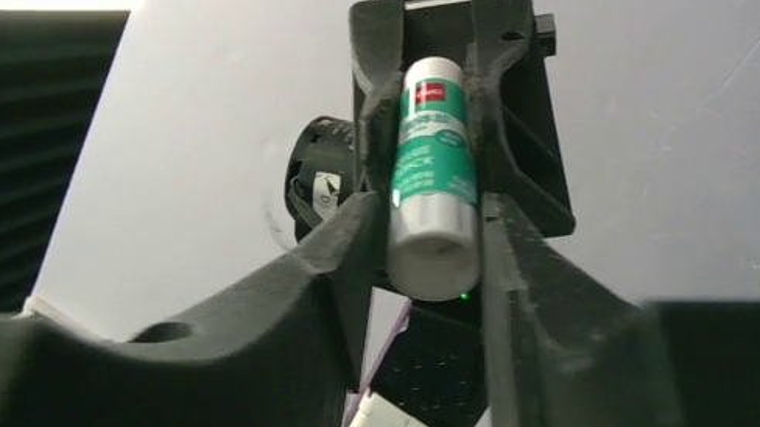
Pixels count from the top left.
Looking at the small white cylinder, how wide is it (m)?

roughly 0.017 metres

the depth at the small white cylinder (m)?

roughly 0.133 metres

